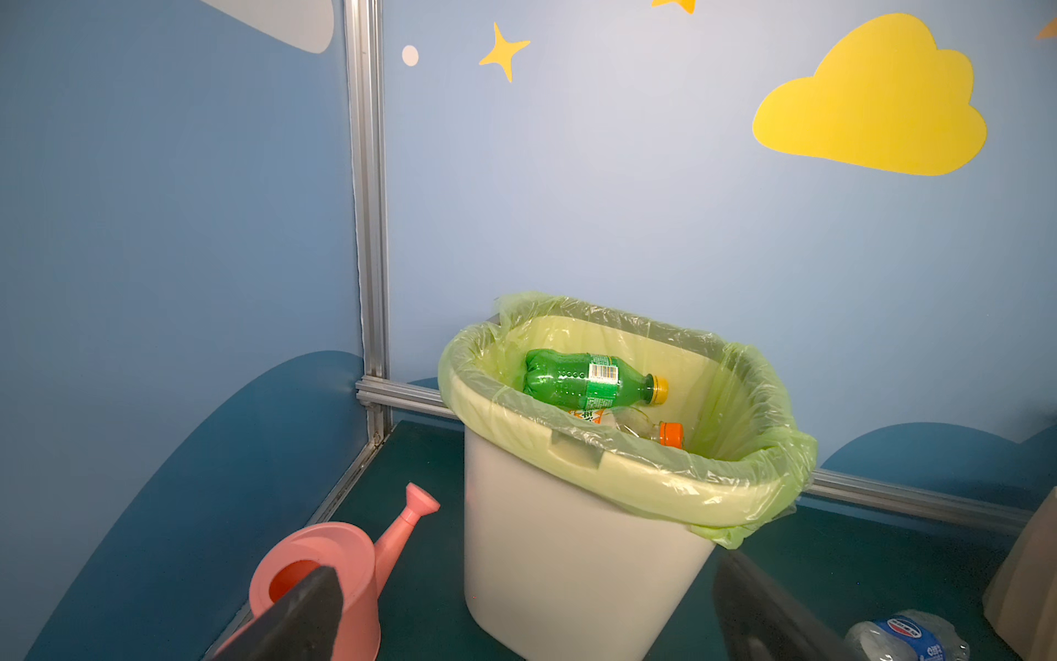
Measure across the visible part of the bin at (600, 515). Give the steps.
Physical span ≈ 24.7 cm
Edges: (466, 490), (816, 447)
Apparent span = √((816 − 466)² + (490 − 447)²) = 353 px
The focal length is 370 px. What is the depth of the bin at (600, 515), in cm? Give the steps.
Depth = focal length × physical span ÷ apparent span = 370 × 24.7 ÷ 353 = 25.9 cm
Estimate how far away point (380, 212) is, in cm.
52.6
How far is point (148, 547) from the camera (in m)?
0.304
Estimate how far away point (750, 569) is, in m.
0.086
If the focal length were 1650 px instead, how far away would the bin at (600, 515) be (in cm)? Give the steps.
Depth = focal length × physical span ÷ apparent span = 1650 × 24.7 ÷ 353 = 115.5 cm
